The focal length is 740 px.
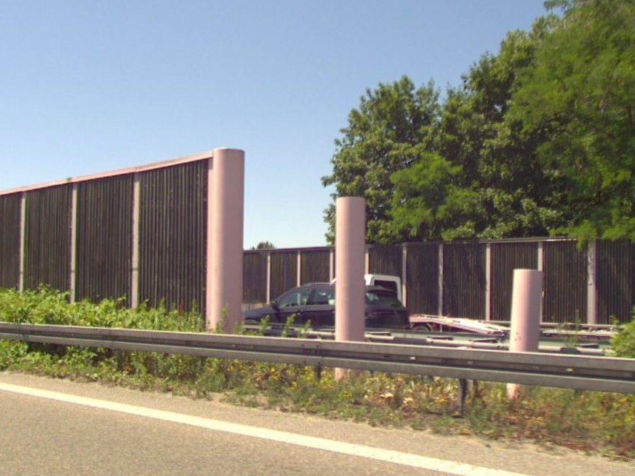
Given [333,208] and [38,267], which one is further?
[38,267]

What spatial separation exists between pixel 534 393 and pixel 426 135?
1023 inches

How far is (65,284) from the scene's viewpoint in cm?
1457

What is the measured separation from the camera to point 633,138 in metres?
28.5

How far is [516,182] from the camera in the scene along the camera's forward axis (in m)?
30.5

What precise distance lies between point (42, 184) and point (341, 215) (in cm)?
799

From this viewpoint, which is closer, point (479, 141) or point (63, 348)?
point (63, 348)

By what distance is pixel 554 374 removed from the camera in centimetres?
681

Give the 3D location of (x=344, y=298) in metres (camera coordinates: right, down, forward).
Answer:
(0.36, 0.81, 10.01)

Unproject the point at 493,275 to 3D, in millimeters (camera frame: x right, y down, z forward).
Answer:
(6898, 1455, 29275)

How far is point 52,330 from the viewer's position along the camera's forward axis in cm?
1178

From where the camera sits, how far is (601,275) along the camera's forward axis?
2696 cm

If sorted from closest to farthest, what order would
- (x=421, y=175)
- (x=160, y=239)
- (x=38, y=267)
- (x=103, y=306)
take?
1. (x=160, y=239)
2. (x=103, y=306)
3. (x=38, y=267)
4. (x=421, y=175)

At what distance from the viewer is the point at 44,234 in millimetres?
15126

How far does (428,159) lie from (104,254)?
20582 mm

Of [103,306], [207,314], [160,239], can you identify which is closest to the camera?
[207,314]

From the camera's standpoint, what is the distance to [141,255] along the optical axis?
1309 cm

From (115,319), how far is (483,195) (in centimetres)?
2184

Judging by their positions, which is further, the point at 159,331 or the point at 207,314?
the point at 207,314

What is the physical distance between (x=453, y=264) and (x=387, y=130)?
7.64m

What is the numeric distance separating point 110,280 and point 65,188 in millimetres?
2384

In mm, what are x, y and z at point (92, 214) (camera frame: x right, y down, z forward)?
(-4372, -447, 14177)

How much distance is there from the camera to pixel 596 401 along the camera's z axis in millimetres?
7903
